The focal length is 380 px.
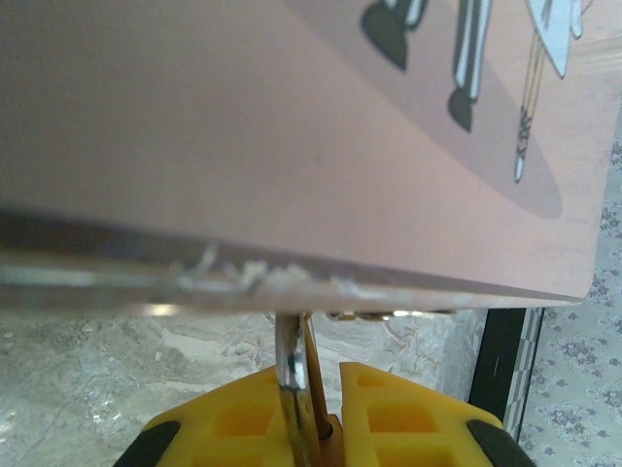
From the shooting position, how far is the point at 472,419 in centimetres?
6.1

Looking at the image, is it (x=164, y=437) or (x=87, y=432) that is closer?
(x=164, y=437)

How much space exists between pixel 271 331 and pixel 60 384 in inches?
3.07

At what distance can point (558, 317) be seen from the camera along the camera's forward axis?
652mm

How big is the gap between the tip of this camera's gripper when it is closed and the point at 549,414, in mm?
718

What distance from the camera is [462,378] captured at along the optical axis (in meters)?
0.42

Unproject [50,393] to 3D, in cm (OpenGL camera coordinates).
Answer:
(-6.8, -4.1, -9.6)

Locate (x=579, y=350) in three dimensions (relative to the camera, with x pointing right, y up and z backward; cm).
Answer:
(43.9, -19.3, -62.6)

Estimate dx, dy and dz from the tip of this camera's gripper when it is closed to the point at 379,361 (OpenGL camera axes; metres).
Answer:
(0.040, -0.047, -0.153)

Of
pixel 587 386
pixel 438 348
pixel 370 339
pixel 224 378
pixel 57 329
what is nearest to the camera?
pixel 57 329

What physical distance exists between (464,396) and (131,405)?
0.42 metres

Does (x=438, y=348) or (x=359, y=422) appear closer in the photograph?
(x=359, y=422)

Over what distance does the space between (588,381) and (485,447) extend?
72.8 cm

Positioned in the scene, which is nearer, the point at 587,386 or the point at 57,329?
the point at 57,329

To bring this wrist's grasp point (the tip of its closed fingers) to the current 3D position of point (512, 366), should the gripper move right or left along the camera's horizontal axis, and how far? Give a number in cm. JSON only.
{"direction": "right", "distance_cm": 22.6}

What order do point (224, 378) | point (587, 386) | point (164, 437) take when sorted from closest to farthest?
1. point (164, 437)
2. point (224, 378)
3. point (587, 386)

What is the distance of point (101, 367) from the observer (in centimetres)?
10.5

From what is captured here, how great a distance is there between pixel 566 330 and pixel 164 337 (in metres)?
0.72

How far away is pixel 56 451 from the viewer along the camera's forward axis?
0.325ft

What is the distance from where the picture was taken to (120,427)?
112 millimetres

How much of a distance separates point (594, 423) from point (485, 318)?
336 millimetres

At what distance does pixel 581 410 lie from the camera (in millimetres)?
610

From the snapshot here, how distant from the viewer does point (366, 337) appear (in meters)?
0.23

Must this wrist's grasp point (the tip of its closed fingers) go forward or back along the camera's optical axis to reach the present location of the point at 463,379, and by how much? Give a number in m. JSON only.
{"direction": "forward", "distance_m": 0.328}

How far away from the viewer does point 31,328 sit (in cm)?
9.1

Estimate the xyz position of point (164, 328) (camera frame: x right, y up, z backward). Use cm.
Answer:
(-4.7, -3.0, -11.9)

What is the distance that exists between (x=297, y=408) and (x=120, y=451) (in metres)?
0.09
